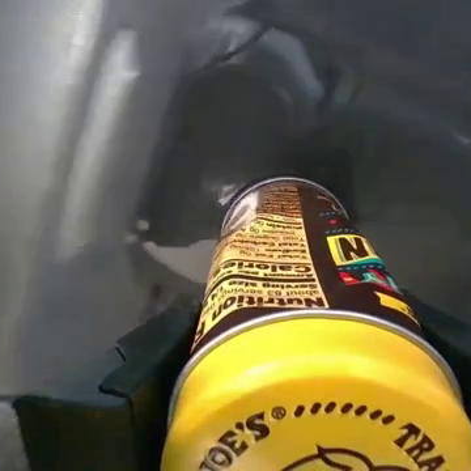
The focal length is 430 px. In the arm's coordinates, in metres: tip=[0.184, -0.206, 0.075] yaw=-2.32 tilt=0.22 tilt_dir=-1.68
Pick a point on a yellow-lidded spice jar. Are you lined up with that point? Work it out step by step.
Yellow-lidded spice jar: pixel (289, 301)
Going straight down, the gripper lands at: (294, 313)
Offset right in the image ~ -0.011 m
Offset up in the image ~ 0.016 m
Image right, in the arm's axes = (cos(yaw), sin(yaw)) = (cos(-2.32), sin(-2.32)) = (-0.681, -0.732)
Image up, in the arm's axes = (-sin(yaw), cos(yaw)) = (0.732, -0.681)
Move = offset right * image right + offset up * image up = -0.011 * (-0.681, -0.732) + 0.016 * (0.732, -0.681) = (0.019, -0.003) m
New position = tip + move = (0.184, -0.206) + (0.019, -0.003) = (0.203, -0.209) m
Distance to move = sqrt(0.019**2 + (-0.003)**2) = 0.019 m
Lined up (within 0.02 m)? 0.019 < 0.02, so yes
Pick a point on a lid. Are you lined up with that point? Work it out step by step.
Lid: pixel (317, 373)
Going straight down, the gripper lands at: (294, 313)
Offset right in the image ~ -0.011 m (measured in the arm's xy plane; from this camera angle, the point appears right of the landing spot)
Offset up in the image ~ 0.012 m (measured in the arm's xy plane; from this camera angle, the point appears below the landing spot)
Image right, in the arm's axes = (cos(yaw), sin(yaw)) = (cos(-2.32), sin(-2.32)) = (-0.681, -0.732)
Image up, in the arm's axes = (-sin(yaw), cos(yaw)) = (0.732, -0.681)
Move = offset right * image right + offset up * image up = -0.011 * (-0.681, -0.732) + 0.012 * (0.732, -0.681) = (0.016, 0.000) m
New position = tip + move = (0.184, -0.206) + (0.016, 0.000) = (0.200, -0.206) m
Distance to move = sqrt(0.016**2 + 0.000**2) = 0.016 m
Lined up (within 0.02 m)? 0.016 < 0.02, so yes
